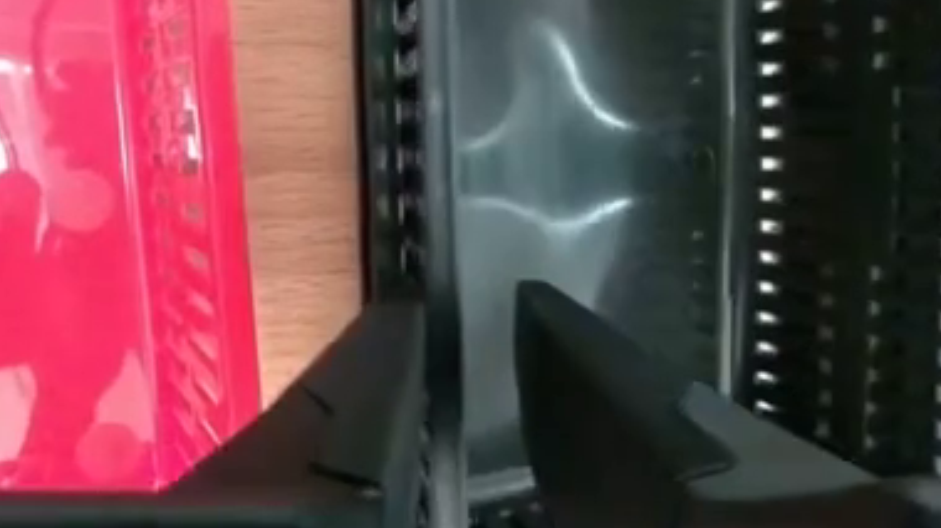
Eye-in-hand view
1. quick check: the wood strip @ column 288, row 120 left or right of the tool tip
For the wood strip @ column 288, row 120, it's left.
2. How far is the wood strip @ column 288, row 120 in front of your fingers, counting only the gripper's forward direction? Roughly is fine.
7 cm ahead.
